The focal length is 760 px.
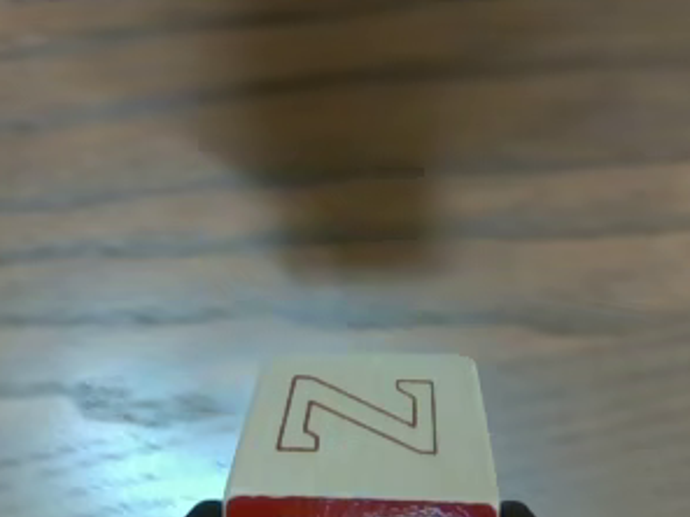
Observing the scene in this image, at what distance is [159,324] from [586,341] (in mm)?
85

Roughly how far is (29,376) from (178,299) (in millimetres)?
34

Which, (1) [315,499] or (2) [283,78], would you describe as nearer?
(1) [315,499]

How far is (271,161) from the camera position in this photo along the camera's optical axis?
0.14 meters

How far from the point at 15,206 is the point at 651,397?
0.431 ft

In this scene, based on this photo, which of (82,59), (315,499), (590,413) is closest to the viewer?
(315,499)

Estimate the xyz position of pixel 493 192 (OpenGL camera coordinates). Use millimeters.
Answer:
(28, 13, -144)

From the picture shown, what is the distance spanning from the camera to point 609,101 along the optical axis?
0.14m

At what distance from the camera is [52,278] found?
0.14 m

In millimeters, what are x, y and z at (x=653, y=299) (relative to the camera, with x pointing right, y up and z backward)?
(62, -8, -150)

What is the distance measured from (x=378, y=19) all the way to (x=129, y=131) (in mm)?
49

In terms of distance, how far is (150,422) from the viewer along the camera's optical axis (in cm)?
15.3

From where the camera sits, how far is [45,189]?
14.0 cm

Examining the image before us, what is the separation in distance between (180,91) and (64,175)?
0.03 m

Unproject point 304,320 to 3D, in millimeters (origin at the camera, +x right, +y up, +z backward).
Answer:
(-8, -12, -148)

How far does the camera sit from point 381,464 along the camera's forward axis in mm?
84

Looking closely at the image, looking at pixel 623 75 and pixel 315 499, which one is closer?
pixel 315 499

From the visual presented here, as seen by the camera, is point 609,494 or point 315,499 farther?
point 609,494

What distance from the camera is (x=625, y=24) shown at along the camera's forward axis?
0.448 feet

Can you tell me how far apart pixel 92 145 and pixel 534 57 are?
0.08 m

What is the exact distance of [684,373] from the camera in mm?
155

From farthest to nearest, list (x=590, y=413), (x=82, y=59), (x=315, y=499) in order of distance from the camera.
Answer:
(x=590, y=413), (x=82, y=59), (x=315, y=499)

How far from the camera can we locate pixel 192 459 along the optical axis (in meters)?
0.15
